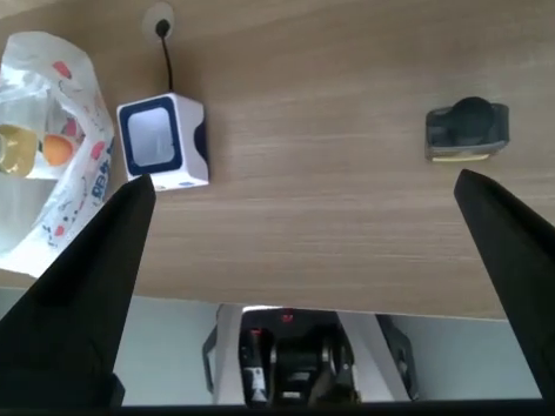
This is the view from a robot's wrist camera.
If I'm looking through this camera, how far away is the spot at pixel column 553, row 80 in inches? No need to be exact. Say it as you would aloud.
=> Fifteen inches.
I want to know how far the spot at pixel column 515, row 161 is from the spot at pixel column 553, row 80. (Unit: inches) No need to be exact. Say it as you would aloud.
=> Three inches.
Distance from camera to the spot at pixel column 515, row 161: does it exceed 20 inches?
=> No.
